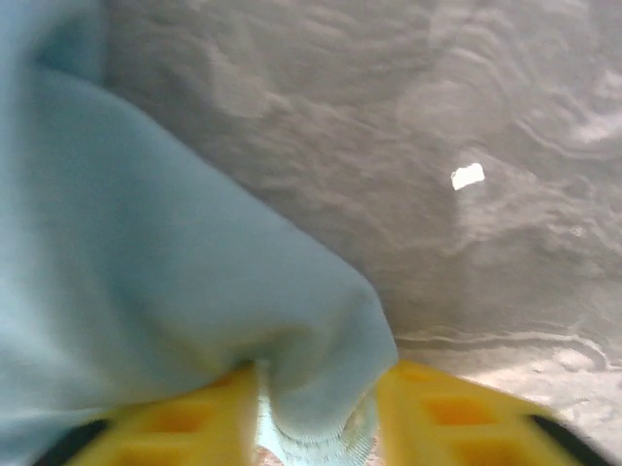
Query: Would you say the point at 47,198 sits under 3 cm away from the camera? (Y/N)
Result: N
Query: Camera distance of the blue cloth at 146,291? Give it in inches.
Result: roughly 2.8 in
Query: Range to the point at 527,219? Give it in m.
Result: roughly 0.072 m
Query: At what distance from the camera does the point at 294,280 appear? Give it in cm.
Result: roughly 7.4 cm
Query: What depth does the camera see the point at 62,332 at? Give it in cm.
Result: roughly 6.8 cm
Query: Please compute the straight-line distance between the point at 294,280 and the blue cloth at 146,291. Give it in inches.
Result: roughly 1.1 in
